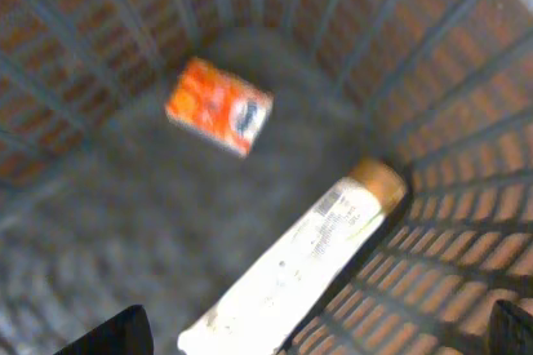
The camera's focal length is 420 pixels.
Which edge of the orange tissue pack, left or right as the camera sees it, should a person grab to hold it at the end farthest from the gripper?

left

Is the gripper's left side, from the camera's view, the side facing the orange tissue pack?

yes

